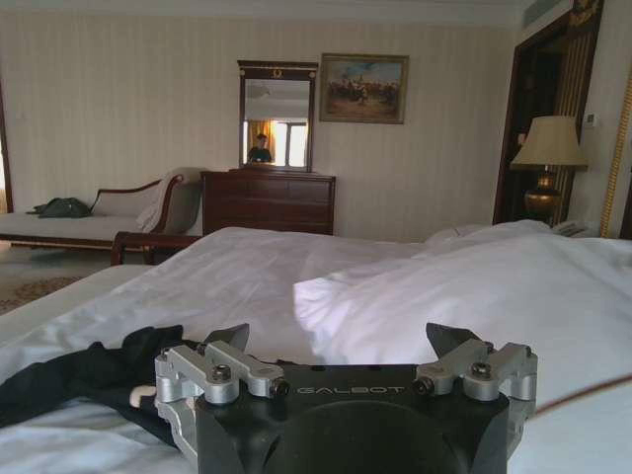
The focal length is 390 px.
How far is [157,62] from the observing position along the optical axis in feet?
11.71

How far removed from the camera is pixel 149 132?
3692mm

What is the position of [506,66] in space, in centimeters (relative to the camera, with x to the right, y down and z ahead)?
(168.4, -157.0, 345.0)

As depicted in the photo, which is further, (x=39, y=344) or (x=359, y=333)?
(x=39, y=344)

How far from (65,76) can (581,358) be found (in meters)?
4.52

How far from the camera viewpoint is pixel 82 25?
353.1 cm

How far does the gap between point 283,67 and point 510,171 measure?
7.263 feet

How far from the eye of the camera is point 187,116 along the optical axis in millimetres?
3651

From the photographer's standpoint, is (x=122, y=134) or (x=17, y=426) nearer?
(x=17, y=426)

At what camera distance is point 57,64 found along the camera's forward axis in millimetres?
3605

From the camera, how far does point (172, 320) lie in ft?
2.61

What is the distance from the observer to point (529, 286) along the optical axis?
360 mm

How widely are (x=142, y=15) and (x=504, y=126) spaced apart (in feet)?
11.24

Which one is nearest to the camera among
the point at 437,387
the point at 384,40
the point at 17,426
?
the point at 437,387

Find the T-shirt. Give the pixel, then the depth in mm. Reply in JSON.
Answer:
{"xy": [94, 370], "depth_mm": 534}

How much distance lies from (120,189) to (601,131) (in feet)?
12.81

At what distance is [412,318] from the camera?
0.42 metres

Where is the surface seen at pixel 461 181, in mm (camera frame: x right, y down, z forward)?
(1350, -571, 3640)
